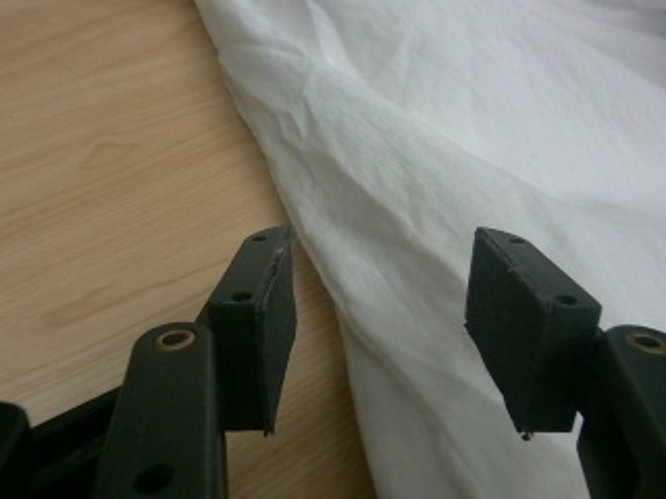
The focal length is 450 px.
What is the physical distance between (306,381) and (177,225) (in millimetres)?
72

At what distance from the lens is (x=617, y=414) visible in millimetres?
61

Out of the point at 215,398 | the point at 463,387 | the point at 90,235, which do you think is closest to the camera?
the point at 215,398

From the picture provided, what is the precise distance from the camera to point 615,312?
156 mm

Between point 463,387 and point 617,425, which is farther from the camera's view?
point 463,387

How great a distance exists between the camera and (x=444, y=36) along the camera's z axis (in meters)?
0.225

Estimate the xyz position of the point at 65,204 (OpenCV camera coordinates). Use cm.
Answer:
(-9.5, -1.6, 16.1)

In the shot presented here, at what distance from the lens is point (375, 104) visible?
0.193 m

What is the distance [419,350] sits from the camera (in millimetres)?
125

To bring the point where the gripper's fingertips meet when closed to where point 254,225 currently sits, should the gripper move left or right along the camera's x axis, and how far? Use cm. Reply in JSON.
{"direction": "left", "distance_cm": 4.0}

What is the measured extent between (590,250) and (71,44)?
0.240 meters

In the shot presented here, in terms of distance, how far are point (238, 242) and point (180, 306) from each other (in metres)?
0.030

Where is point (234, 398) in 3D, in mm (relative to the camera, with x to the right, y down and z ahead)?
(-17, 26, 78)

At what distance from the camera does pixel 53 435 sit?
0.211 feet

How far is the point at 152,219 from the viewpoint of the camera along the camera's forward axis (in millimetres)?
162

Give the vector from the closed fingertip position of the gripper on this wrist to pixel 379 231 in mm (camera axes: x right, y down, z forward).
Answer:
(5, -8, 50)

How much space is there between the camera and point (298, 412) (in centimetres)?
13.3

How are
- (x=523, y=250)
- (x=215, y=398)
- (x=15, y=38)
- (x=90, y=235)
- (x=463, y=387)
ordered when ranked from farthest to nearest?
1. (x=15, y=38)
2. (x=90, y=235)
3. (x=463, y=387)
4. (x=523, y=250)
5. (x=215, y=398)

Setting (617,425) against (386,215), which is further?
(386,215)

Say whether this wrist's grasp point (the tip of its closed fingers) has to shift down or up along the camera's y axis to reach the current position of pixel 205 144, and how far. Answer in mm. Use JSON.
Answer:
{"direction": "up", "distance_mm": 44}

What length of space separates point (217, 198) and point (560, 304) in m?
0.129

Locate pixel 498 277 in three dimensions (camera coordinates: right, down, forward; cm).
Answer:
(3.3, 0.6, 9.0)

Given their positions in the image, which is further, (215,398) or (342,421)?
(342,421)

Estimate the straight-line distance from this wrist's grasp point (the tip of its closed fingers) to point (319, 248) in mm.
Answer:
47

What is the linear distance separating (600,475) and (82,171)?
180mm

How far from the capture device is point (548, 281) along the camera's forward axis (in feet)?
0.260

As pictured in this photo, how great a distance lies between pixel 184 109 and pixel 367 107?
7.7cm
